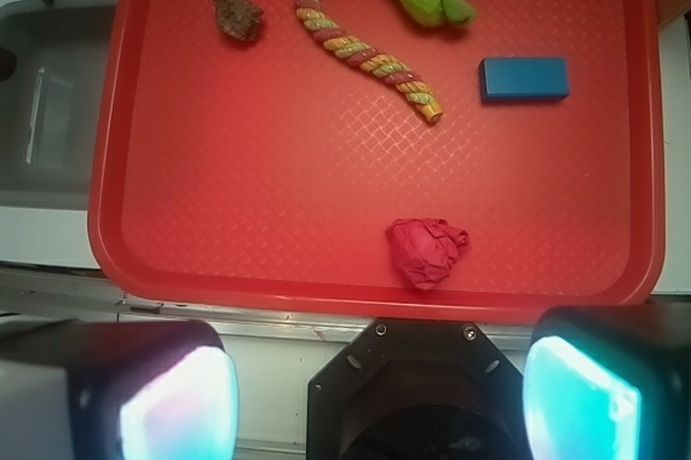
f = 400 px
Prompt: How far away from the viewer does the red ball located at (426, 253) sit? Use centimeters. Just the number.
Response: 25.4

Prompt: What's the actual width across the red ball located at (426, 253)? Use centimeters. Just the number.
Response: 4.6

